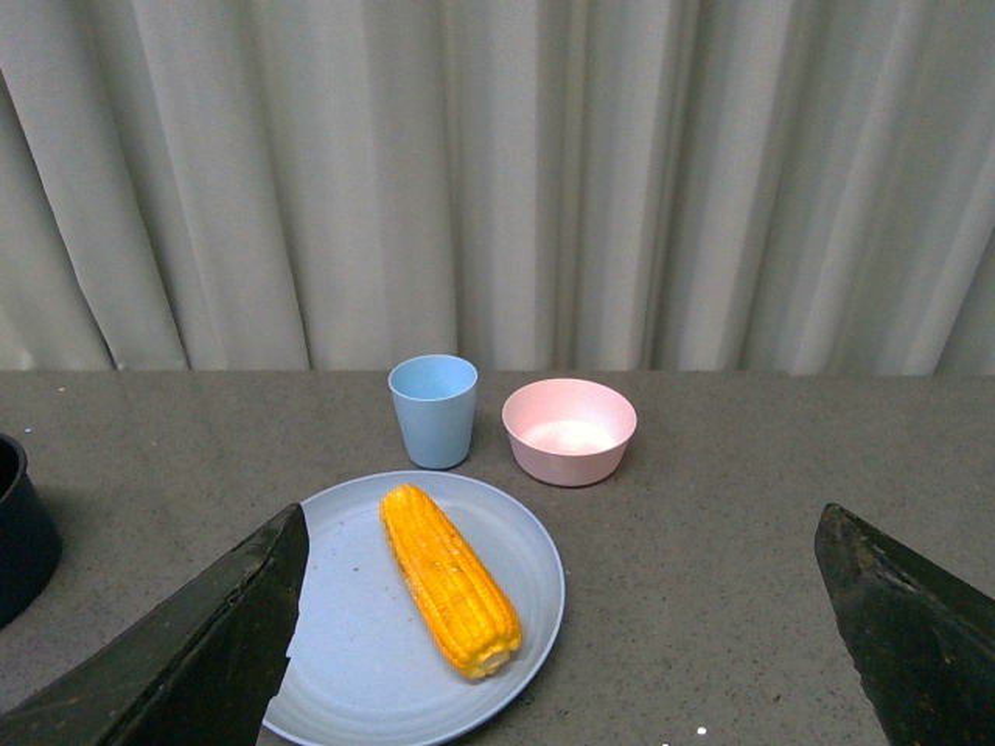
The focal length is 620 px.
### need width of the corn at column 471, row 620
about 4.7 cm

